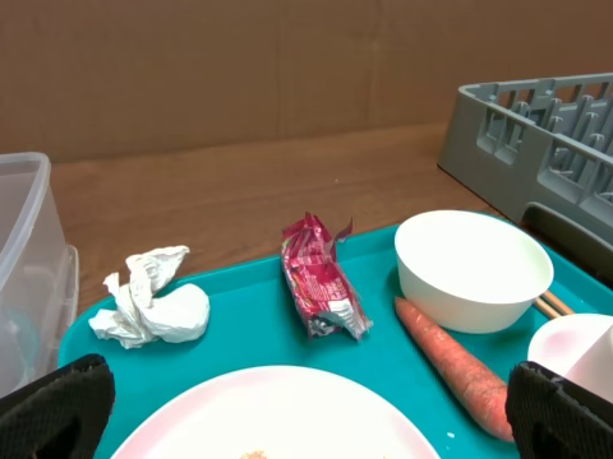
Q: Depth to the point at x=368, y=415, please.
(A) 19.6in (B) 9.6in
A: B
Q: How far into the scene is the point at x=289, y=153, counting from the camera?
(A) 93.7in (B) 46.8in (C) 23.4in (D) 11.7in
A: C
Q: Estimate the real-world distance between the point at x=368, y=415 and the point at x=350, y=205.
(A) 32.1in (B) 18.5in (C) 10.7in
A: C
Q: How much distance separates the camera from the point at x=341, y=195?
(A) 9.7in (B) 19.5in (C) 78.5in (D) 39.1in
A: B
Q: Estimate the true distance between the point at x=74, y=286 and the point at x=341, y=195.
(A) 11.5in (B) 5.3in
A: A
Q: From where this photo was taken, how far away is the point at x=350, y=205?
(A) 37.8in (B) 154.2in (C) 18.8in (D) 76.4in
A: C
Q: Tell me the distance between the camera and the point at x=19, y=231.
(A) 4.8in (B) 9.6in
A: B
Q: What's the distance to the point at x=101, y=138 from the camera position?
(A) 63.1in (B) 37.3in (C) 13.0in (D) 22.0in
A: D
